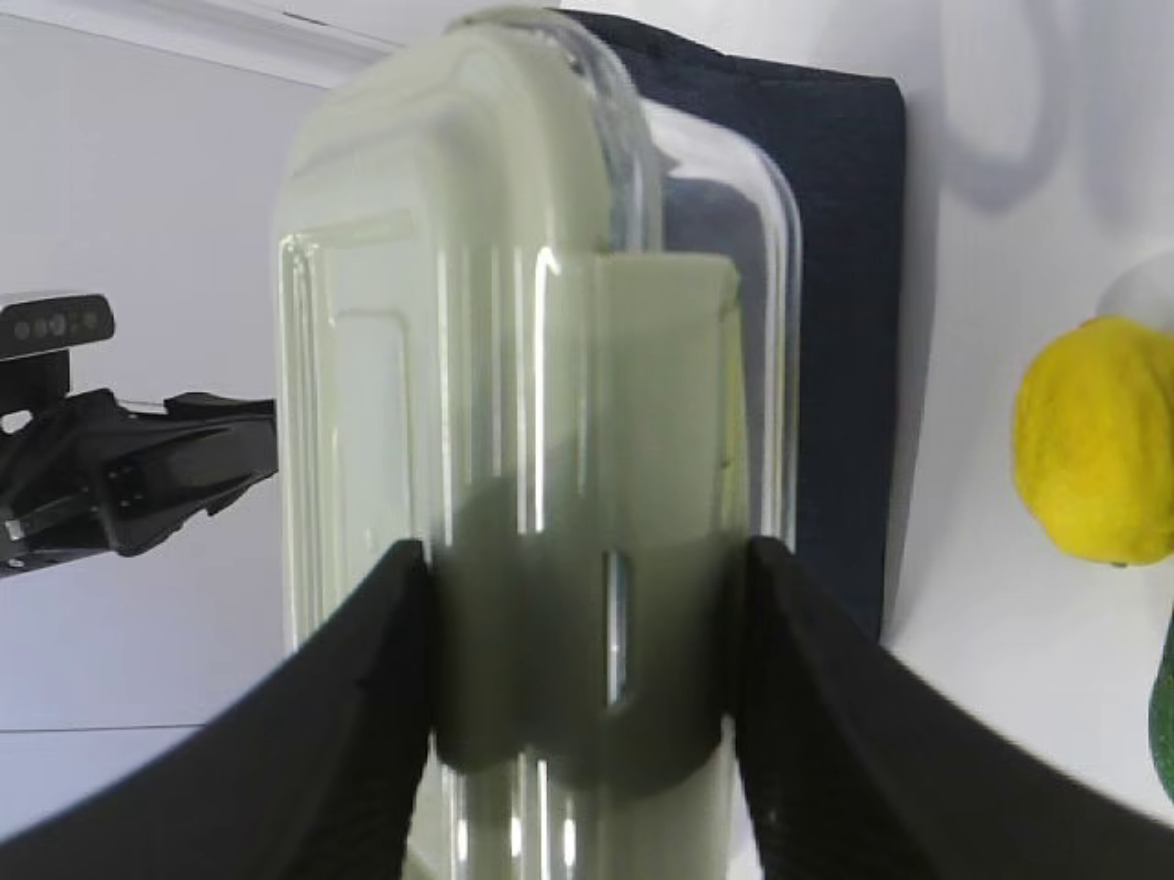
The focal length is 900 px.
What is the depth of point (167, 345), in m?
1.001
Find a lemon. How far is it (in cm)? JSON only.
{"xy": [1099, 442], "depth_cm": 23.7}
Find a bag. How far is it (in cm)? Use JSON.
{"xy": [844, 275], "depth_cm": 32.8}
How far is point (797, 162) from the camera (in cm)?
32.9
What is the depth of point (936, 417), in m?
0.343
